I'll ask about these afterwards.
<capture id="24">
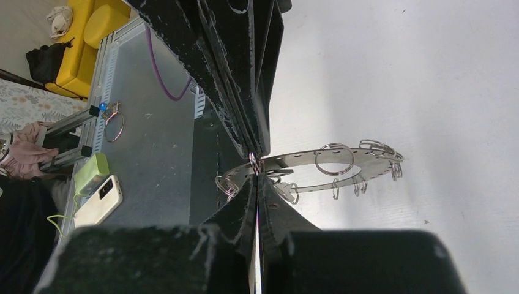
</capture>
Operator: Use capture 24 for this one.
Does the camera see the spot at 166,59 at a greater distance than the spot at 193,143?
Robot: yep
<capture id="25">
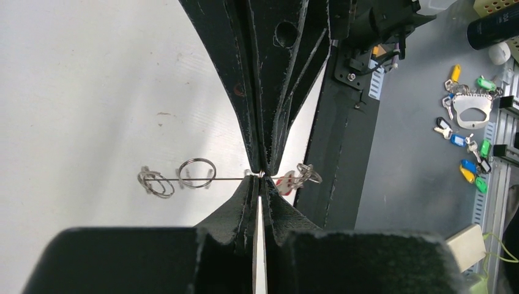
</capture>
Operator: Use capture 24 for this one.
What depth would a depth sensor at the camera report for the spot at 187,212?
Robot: I'd say 490 millimeters.
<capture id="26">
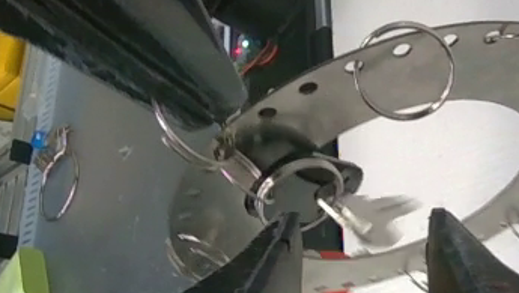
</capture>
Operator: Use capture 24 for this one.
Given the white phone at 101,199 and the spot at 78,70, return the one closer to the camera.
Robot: I'd say the white phone at 101,199.
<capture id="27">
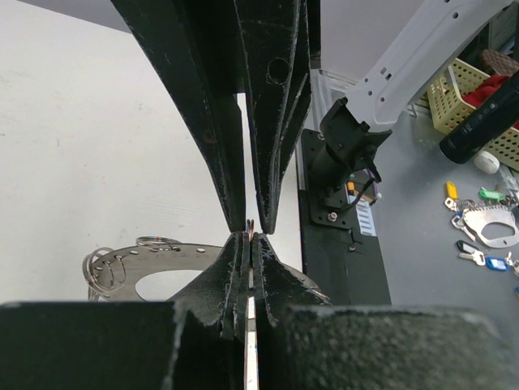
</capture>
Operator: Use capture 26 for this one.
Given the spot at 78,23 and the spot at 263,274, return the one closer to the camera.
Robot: the spot at 263,274
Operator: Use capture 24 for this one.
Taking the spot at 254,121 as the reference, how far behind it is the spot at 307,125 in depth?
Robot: The spot at 307,125 is farther by 287 millimeters.
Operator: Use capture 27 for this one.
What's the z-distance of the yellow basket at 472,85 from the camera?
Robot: Approximately 880 millimeters.
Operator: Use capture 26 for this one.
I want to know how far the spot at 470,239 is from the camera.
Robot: It's about 117 millimeters away.
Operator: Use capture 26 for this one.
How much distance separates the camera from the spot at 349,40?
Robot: Around 493 millimeters.
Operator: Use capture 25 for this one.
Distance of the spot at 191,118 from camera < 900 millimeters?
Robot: yep
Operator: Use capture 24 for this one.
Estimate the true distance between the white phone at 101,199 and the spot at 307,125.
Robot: ~517 millimeters
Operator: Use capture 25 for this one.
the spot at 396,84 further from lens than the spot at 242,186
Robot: yep
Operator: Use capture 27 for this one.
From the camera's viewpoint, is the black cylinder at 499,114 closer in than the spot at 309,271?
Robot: nope
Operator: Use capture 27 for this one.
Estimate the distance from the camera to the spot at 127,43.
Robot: The depth is 612 millimeters.
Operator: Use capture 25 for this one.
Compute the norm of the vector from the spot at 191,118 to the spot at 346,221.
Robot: I'd say 323 millimeters.
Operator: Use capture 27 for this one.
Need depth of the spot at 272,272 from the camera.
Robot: Looks like 98 millimeters.
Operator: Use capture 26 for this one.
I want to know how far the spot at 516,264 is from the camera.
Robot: Roughly 334 millimeters.
